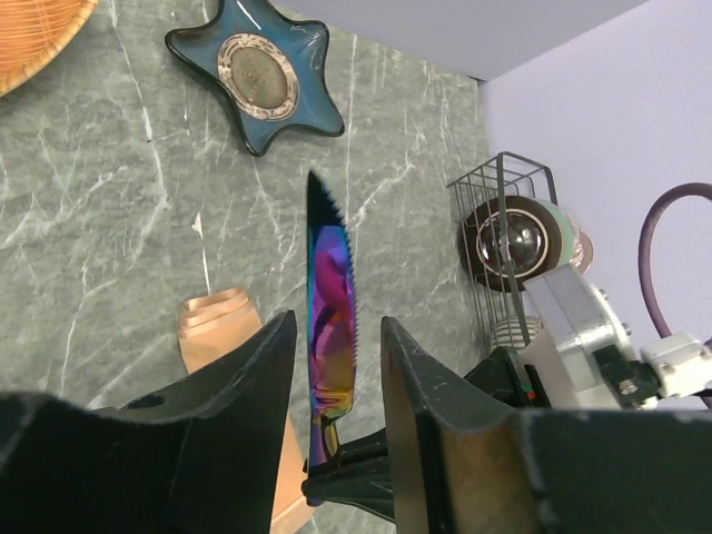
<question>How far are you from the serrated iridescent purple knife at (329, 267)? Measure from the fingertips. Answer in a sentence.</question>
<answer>The Euclidean distance from the gripper fingertips to the serrated iridescent purple knife is 1.9 cm.</answer>
